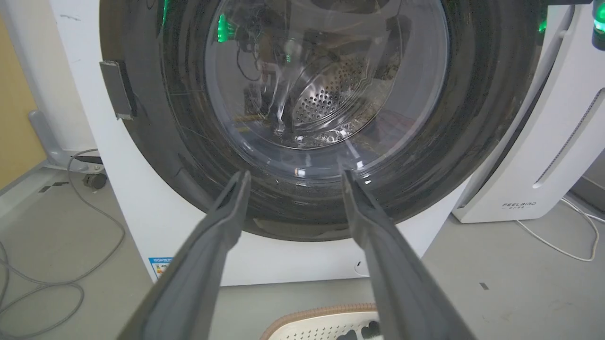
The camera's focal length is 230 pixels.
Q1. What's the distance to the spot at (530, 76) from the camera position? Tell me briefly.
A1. The spot at (530, 76) lies at roughly 10.3 inches from the camera.

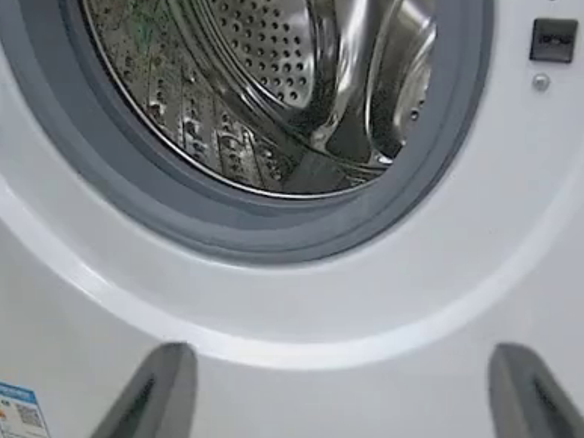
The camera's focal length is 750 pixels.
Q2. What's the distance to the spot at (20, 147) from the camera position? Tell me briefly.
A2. The spot at (20, 147) lies at roughly 23.0 inches from the camera.

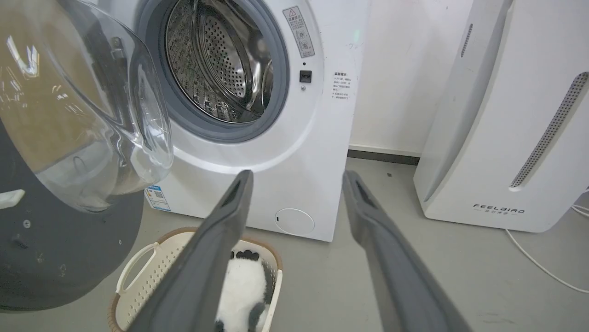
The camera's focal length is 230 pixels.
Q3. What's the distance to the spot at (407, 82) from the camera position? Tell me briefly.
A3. The spot at (407, 82) lies at roughly 32.3 inches from the camera.

